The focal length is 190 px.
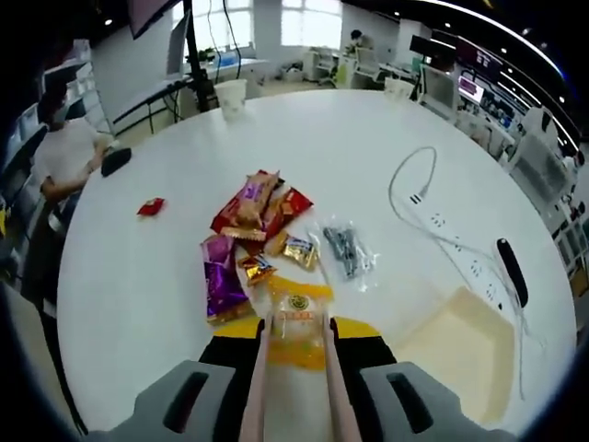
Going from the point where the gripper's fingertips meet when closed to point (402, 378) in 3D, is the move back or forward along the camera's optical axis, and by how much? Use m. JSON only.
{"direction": "back", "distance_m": 0.082}

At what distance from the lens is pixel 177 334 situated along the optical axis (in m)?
0.128

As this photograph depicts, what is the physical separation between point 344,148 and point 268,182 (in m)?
0.165

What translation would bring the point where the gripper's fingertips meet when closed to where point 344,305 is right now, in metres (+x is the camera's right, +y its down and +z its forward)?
(0.028, 0.009, 0.023)

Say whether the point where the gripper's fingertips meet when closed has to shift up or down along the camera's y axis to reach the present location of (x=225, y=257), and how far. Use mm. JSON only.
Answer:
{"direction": "up", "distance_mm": 31}

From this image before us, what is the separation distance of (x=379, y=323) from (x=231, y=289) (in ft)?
0.407

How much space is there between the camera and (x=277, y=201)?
0.198 m

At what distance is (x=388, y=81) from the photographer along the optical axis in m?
0.498

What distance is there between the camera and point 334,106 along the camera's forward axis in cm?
41.7

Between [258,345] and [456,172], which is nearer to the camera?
[258,345]

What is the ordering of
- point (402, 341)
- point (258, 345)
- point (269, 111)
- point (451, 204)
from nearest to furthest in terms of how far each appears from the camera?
point (258, 345)
point (402, 341)
point (451, 204)
point (269, 111)

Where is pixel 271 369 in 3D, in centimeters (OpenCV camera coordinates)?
(-1.9, 10.8, 11.9)

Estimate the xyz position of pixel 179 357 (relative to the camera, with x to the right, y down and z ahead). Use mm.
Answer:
(-100, 110, 116)

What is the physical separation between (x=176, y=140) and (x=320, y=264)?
390 mm

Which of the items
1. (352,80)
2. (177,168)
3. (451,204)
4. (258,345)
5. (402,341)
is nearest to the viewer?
(258,345)

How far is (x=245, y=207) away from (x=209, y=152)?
7.31 inches

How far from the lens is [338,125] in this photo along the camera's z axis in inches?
13.45

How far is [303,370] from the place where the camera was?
0.392 ft

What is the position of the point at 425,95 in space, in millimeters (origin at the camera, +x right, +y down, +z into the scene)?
(1197, -1241, 1206)

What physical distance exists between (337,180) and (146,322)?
0.271m

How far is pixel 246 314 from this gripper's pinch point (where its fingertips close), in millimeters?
55

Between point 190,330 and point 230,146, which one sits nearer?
point 190,330

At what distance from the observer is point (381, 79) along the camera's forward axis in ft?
7.448

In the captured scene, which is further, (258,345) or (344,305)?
(344,305)

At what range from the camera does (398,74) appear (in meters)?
2.072

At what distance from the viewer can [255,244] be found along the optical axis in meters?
0.175

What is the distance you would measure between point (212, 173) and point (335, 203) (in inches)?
6.86
